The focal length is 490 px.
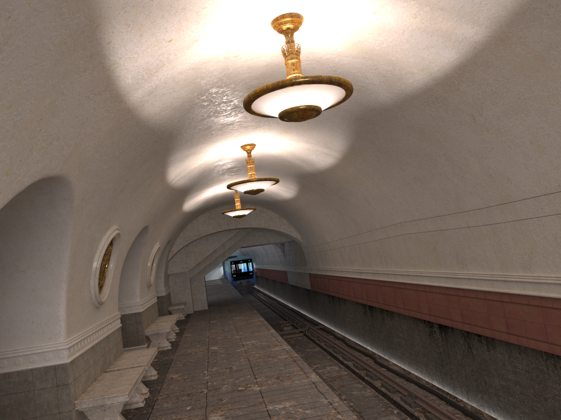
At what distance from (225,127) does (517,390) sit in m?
5.66

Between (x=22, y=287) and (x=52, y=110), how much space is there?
292 centimetres

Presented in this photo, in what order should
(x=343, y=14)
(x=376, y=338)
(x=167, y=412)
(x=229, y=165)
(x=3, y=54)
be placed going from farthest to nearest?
(x=376, y=338) → (x=229, y=165) → (x=167, y=412) → (x=343, y=14) → (x=3, y=54)

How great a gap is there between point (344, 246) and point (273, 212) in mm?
5893

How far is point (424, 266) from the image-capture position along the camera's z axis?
8.87m

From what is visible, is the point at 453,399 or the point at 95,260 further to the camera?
the point at 453,399

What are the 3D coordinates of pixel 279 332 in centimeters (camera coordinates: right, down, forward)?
(-3, 446, 1762)

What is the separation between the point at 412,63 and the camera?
511 cm

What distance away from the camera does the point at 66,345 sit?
561 centimetres

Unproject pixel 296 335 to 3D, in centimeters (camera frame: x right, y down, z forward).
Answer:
(56, 453, 1751)

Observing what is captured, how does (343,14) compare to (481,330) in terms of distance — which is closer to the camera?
(343,14)

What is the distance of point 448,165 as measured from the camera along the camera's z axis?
21.8 feet

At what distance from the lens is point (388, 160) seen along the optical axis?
792cm

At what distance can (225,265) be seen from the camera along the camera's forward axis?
177 ft

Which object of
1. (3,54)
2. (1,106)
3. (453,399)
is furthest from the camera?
(453,399)

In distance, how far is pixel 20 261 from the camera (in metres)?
5.47

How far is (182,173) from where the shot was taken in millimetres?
9241

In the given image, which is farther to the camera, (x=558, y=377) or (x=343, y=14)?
(x=558, y=377)

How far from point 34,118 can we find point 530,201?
16.7 feet

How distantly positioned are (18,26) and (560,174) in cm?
488

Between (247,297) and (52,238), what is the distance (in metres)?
33.1

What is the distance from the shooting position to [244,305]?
64.6ft

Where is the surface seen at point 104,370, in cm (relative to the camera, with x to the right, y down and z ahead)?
(-263, 241, 729)
